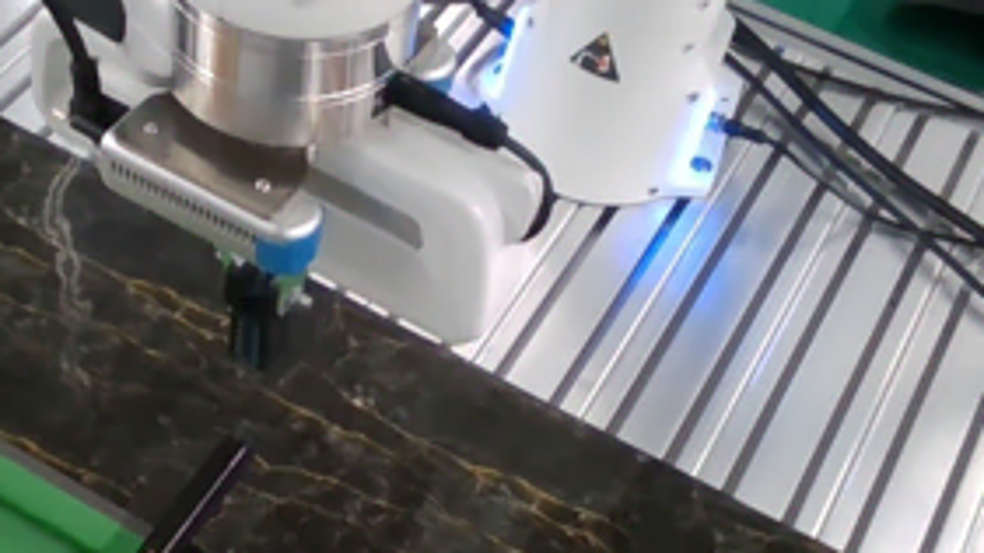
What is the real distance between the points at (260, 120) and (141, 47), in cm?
5.0
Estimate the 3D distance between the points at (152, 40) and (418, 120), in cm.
9.1
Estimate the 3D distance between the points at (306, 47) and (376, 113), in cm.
5.0
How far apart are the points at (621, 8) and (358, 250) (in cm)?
51.2
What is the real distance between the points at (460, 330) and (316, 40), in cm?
12.8
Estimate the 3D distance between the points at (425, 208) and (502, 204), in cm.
2.6
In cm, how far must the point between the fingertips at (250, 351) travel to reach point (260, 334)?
3.1
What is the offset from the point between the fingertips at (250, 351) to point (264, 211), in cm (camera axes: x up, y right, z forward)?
4.8, 1.2, -10.1
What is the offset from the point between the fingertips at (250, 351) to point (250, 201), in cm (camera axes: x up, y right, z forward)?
5.2, 0.7, -10.0
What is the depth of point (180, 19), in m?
0.501
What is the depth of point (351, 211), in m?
0.560
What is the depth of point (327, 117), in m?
0.517
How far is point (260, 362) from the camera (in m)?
0.670
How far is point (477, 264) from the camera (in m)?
0.541
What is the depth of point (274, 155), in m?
0.544
